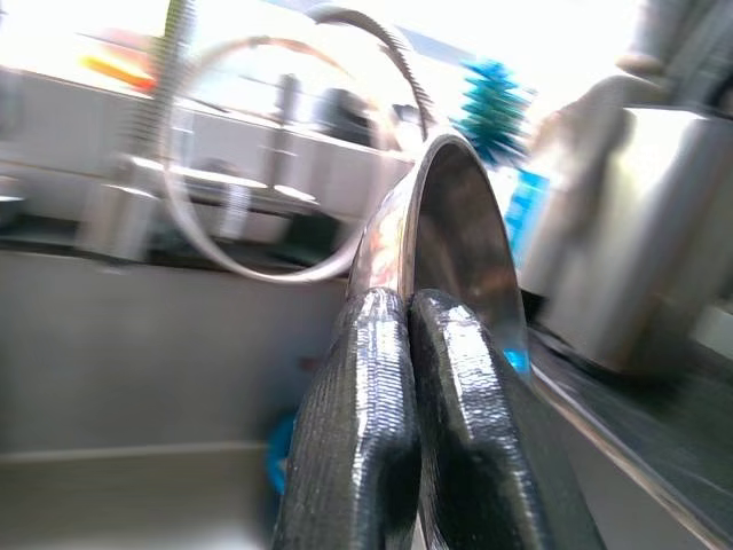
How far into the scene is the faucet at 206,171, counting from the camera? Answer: 448 mm
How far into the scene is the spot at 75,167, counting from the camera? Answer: 418 mm
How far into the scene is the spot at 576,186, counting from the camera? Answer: 452 mm
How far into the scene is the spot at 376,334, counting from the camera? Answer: 71 mm
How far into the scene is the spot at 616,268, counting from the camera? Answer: 414 mm
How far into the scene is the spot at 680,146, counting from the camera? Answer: 377 mm
